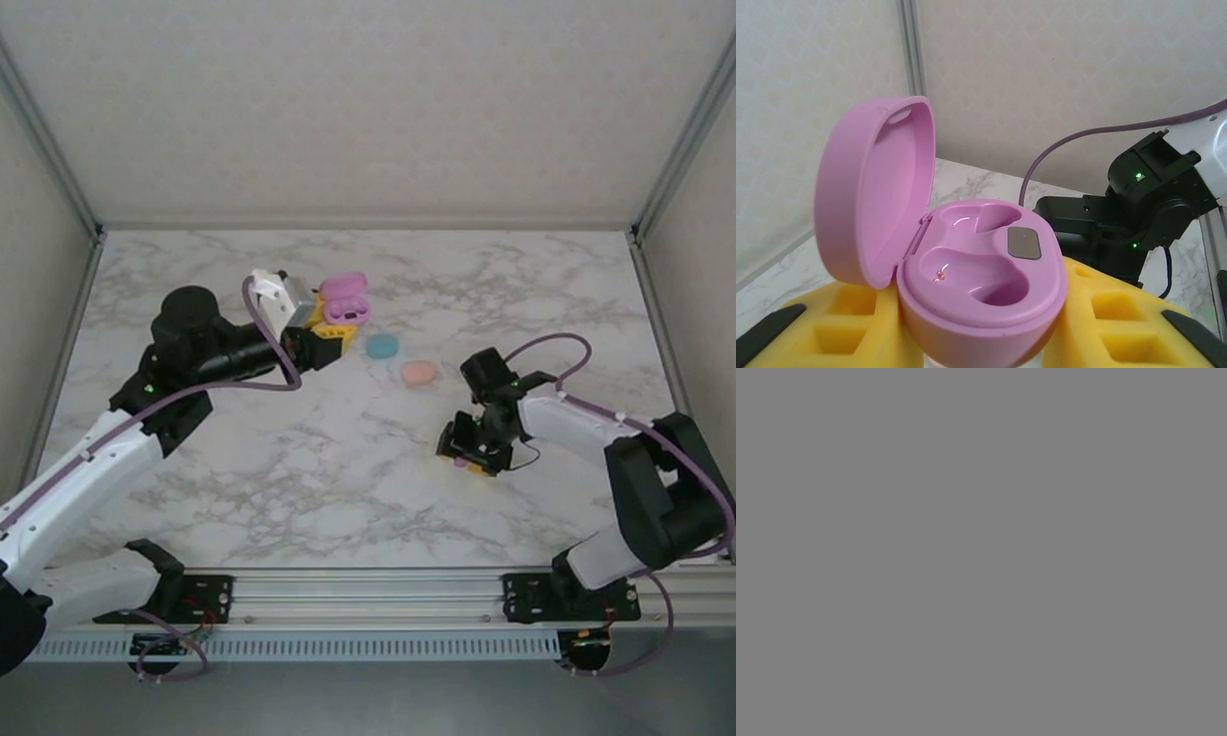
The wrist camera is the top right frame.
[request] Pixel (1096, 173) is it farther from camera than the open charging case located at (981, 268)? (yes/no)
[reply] Yes.
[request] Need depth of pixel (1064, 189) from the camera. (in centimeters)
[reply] ~71.7 cm.
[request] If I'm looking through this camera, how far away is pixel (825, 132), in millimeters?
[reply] ~615 mm.
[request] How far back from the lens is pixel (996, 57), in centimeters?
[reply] ~70.8 cm.
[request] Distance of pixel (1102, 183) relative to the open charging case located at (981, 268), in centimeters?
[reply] ~74.5 cm.
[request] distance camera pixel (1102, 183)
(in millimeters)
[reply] ~749 mm.
